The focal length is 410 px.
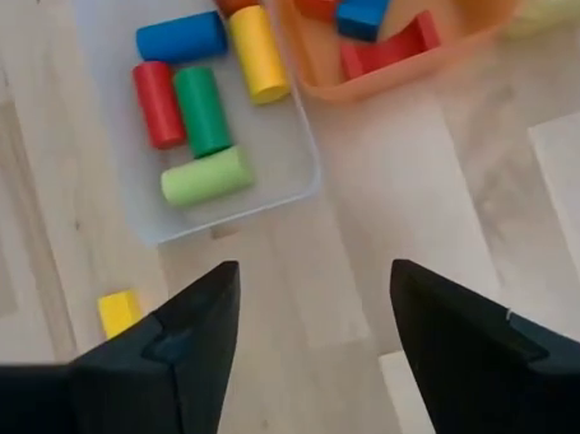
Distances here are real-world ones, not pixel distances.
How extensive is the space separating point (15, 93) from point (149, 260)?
0.623 ft

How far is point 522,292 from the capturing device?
28.0 centimetres

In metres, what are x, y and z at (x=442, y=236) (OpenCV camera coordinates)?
(0.106, 0.013, 0.289)

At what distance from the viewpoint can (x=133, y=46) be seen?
1.071ft

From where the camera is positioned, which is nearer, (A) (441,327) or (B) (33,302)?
(A) (441,327)

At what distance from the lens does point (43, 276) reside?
34.7cm

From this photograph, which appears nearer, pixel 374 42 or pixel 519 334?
pixel 519 334

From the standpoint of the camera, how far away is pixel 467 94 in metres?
0.285

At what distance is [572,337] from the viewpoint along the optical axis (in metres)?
0.275

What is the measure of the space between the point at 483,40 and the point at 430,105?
5.1cm

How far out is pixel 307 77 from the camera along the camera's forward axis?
286 millimetres

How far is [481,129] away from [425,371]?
234 millimetres

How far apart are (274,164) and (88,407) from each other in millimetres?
277

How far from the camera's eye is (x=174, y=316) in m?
0.072

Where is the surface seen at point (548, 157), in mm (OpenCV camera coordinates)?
(171, -40, 276)

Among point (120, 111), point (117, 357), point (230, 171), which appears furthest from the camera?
point (120, 111)

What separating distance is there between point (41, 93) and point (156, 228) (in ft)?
0.525

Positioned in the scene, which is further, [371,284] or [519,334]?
[371,284]

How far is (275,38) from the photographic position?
0.917 ft

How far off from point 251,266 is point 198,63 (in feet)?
0.533

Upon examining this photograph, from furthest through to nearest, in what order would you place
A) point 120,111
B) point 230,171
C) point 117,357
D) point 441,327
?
1. point 120,111
2. point 230,171
3. point 441,327
4. point 117,357

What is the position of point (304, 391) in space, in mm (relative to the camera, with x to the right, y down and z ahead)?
(10, 130, 307)

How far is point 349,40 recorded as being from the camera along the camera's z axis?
0.296 m
